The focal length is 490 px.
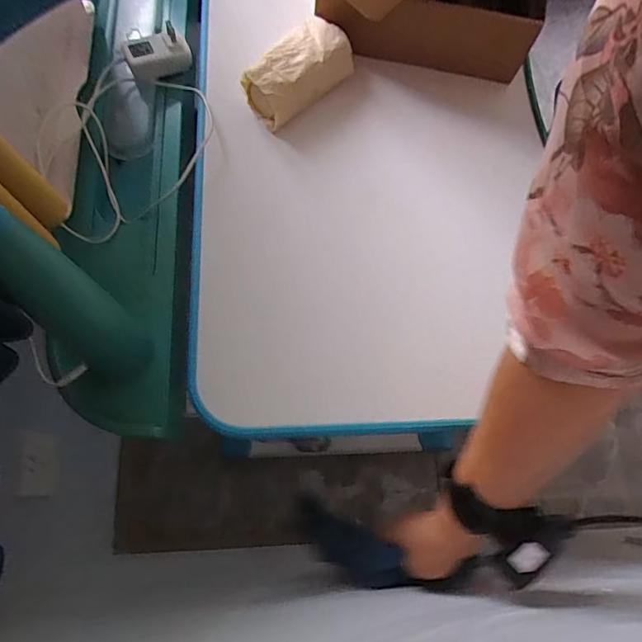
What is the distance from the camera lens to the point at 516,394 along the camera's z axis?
1.137 feet

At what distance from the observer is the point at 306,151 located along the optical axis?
573mm

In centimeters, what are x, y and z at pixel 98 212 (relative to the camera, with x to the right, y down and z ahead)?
(-24.6, -12.0, 53.8)

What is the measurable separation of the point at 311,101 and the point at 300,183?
0.301 feet

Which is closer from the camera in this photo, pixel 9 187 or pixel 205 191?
pixel 9 187

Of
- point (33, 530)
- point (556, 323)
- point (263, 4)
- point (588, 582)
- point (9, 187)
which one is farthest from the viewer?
point (33, 530)

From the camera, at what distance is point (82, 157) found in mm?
551

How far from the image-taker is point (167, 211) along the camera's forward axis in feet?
1.739

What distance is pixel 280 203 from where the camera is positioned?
59.4 centimetres

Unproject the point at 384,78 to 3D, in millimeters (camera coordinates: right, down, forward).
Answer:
(78, -300, 600)

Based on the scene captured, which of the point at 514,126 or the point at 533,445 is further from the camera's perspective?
the point at 514,126

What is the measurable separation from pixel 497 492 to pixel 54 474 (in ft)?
2.000

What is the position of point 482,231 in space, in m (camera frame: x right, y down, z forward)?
(0.241, -0.134, 0.725)

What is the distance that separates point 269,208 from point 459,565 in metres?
0.436

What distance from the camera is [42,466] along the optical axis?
0.685 metres

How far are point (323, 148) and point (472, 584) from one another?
0.486m

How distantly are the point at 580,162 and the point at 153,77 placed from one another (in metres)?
0.523

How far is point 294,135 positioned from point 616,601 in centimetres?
54.3

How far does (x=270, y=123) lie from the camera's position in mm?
546

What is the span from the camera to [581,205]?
0.220 m

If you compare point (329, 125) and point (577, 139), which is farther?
point (329, 125)

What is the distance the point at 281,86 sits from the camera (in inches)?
20.17

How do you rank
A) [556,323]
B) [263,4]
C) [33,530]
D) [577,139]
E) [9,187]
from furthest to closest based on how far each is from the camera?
[33,530], [263,4], [9,187], [556,323], [577,139]
